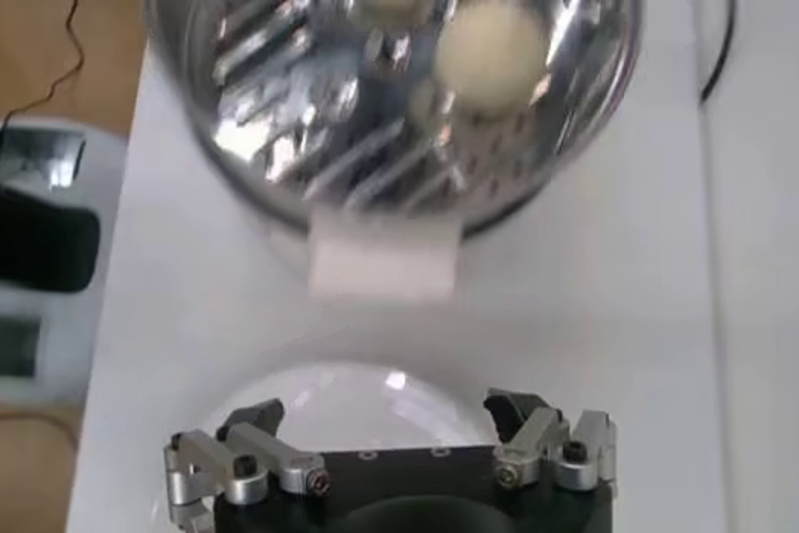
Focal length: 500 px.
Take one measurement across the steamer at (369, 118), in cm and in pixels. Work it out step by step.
Real size ≈ 23.5 cm
Opposite edges: (190, 118), (609, 118)
Size in pixels = 609 − 190 = 419 px
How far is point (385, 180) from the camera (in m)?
0.343
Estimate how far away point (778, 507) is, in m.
0.465
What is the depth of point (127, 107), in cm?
125.9
